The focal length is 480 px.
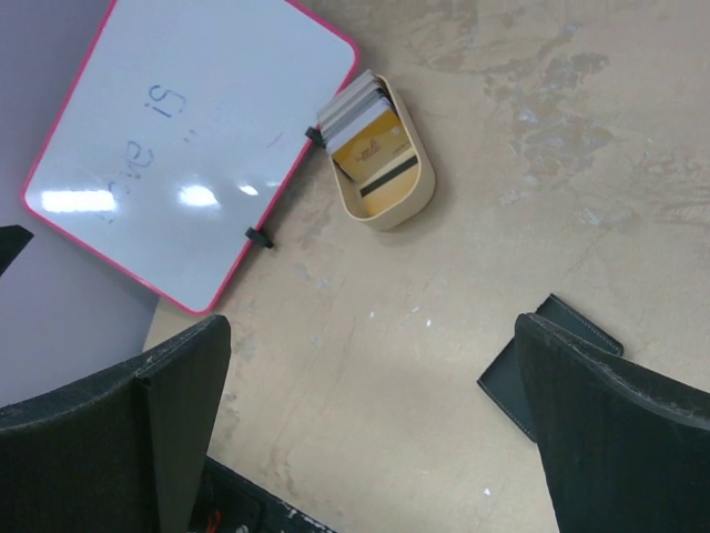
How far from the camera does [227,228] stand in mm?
648

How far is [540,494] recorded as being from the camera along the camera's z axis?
0.387m

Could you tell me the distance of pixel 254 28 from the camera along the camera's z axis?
0.602 m

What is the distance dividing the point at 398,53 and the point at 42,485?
0.635 metres

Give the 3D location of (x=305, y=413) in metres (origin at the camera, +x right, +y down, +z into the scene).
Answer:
(-0.056, 0.168, 0.550)

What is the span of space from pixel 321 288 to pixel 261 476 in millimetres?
232

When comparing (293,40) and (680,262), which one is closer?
(680,262)

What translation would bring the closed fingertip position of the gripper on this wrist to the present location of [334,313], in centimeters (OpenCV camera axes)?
(-2.8, 3.7, 41.6)

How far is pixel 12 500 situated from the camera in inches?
2.47

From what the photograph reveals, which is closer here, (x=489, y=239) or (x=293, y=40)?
(x=489, y=239)

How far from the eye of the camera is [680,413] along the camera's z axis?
0.235 ft

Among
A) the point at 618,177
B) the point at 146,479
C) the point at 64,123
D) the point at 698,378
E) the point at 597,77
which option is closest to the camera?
the point at 146,479

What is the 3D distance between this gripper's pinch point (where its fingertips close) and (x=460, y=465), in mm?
340

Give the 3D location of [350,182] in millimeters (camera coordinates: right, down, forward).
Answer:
(-5, -99, 575)

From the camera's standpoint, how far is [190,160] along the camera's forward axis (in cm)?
63.6

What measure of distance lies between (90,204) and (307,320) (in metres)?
0.340

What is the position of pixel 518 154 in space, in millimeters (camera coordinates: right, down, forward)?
(166, -113, 482)

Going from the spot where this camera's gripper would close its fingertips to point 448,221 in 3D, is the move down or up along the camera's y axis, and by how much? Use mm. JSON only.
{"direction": "up", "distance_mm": 65}

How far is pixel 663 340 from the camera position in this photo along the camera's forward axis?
365 mm

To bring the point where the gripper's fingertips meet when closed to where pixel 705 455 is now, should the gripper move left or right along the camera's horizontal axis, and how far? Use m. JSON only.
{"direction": "right", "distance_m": 0.042}

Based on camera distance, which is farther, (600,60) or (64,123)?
(64,123)

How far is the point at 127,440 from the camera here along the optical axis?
9.0 cm

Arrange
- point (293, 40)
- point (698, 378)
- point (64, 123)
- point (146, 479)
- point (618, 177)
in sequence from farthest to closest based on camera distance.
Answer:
point (64, 123)
point (293, 40)
point (618, 177)
point (698, 378)
point (146, 479)

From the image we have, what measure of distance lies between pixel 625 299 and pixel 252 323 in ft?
1.446

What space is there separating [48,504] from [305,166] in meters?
0.617

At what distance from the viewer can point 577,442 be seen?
0.335 feet

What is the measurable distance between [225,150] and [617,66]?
45.6 centimetres
